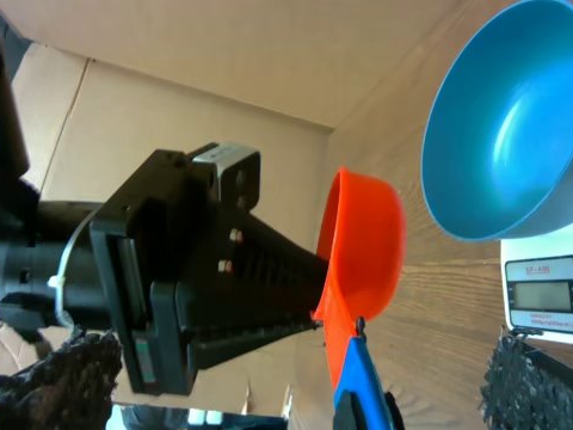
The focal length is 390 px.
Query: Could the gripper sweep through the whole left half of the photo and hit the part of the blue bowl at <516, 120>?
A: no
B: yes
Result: A
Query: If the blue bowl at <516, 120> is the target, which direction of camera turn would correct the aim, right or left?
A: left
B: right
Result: B
